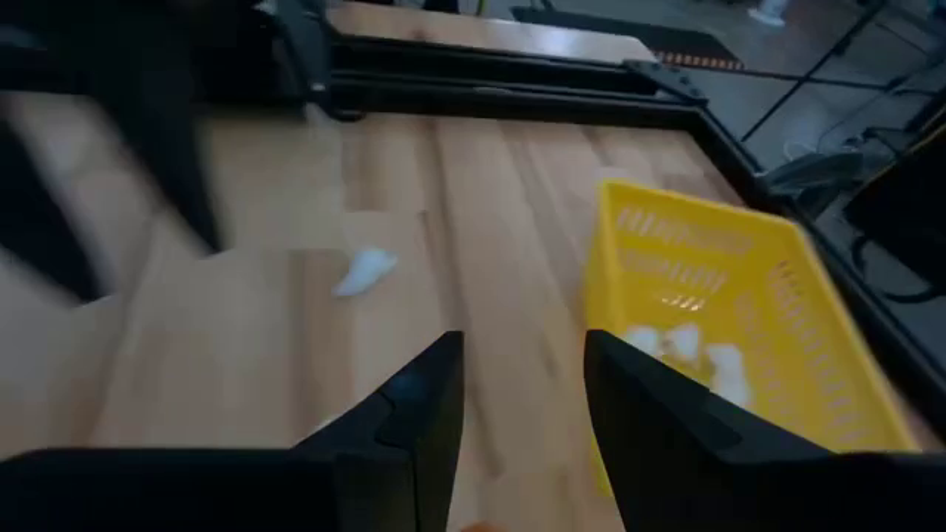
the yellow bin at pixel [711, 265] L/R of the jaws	right
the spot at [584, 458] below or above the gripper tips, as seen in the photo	below
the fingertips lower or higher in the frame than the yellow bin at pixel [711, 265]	lower
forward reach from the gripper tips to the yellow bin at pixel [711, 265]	15.6 cm
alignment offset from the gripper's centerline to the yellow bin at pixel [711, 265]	12.0 cm to the right / 3.7 cm down
